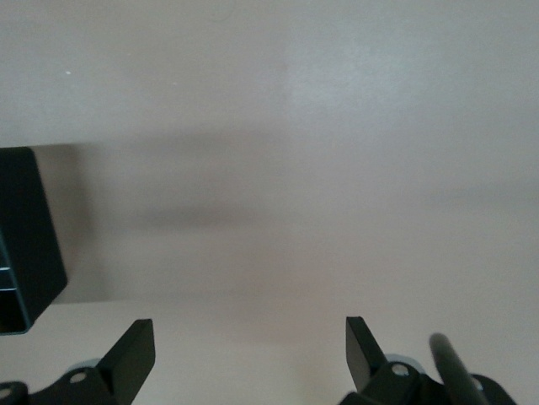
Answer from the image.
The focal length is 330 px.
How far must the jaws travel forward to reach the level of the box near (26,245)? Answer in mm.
249 millimeters.

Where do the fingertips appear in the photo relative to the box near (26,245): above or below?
Below.

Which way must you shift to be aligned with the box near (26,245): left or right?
Left.

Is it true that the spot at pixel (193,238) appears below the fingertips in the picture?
No.

